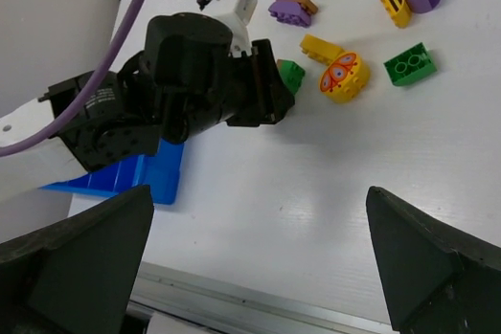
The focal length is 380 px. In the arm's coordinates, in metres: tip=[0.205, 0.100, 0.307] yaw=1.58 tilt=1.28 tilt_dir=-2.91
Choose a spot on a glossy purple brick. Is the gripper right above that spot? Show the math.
Glossy purple brick: at (288, 12)
Going straight down, the gripper lands at: (442, 244)
Gap right in the image ≈ -0.154 m
Gap up in the image ≈ 0.323 m
Image right, in the arm's axes = (cos(yaw), sin(yaw)) = (cos(1.58), sin(1.58)) = (-0.009, 1.000)
Image up, in the arm's axes = (-sin(yaw), cos(yaw)) = (-1.000, -0.009)
Move = gap right × image right + gap up × image up = -0.154 × (-0.009, 1.000) + 0.323 × (-1.000, -0.009) = (-0.322, -0.157) m
New position = tip + move = (0.205, 0.100) + (-0.322, -0.157) = (-0.117, -0.057) m
Length of the move = √((-0.322)² + (-0.157)²) = 0.358 m
Lined up (within 0.02 m)? 0.358 ≥ 0.02, so no
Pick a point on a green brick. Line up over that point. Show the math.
Green brick: at (410, 67)
Going straight down, the gripper lands at: (442, 244)
Gap right in the image ≈ -0.004 m
Gap up in the image ≈ 0.194 m
Image right, in the arm's axes = (cos(yaw), sin(yaw)) = (cos(1.58), sin(1.58)) = (-0.009, 1.000)
Image up, in the arm's axes = (-sin(yaw), cos(yaw)) = (-1.000, -0.009)
Move = gap right × image right + gap up × image up = -0.004 × (-0.009, 1.000) + 0.194 × (-1.000, -0.009) = (-0.194, -0.006) m
New position = tip + move = (0.205, 0.100) + (-0.194, -0.006) = (0.011, 0.094) m
Length of the move = √((-0.194)² + (-0.006)²) = 0.194 m
Lined up before the move (within 0.02 m)? 0.194 ≥ 0.02, so no
